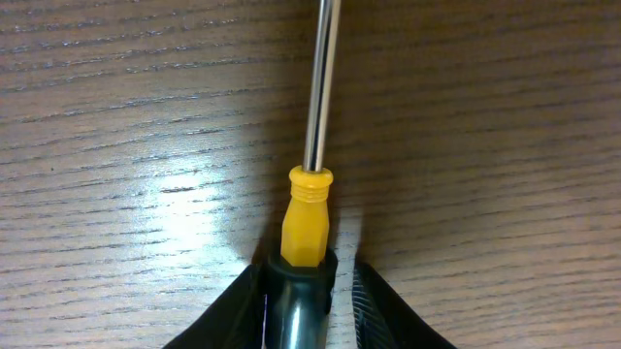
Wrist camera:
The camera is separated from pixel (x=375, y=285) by 8 cm.
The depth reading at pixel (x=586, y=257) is 9 cm.
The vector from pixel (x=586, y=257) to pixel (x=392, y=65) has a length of 8 cm.
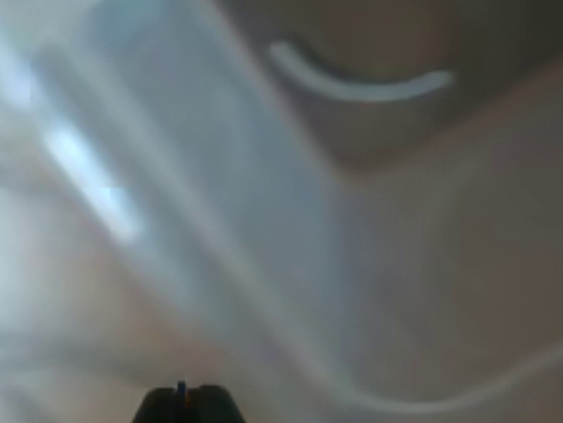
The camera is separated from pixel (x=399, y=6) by 18 cm.
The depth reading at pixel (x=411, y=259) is 20 cm.
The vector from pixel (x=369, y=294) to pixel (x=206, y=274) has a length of 4 cm.
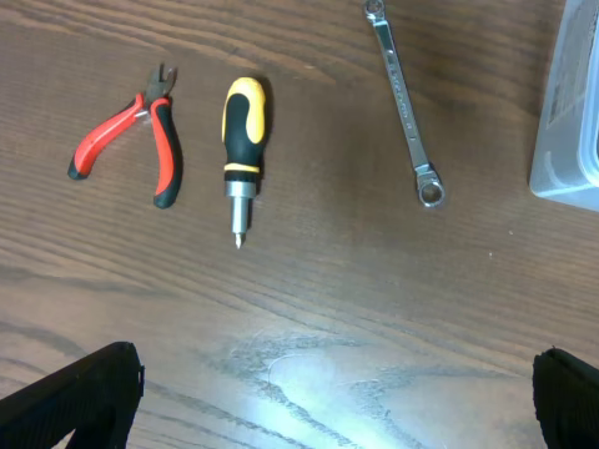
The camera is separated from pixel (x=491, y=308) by 27 cm.
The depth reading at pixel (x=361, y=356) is 28 cm.
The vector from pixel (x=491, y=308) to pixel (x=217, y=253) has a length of 20 cm.
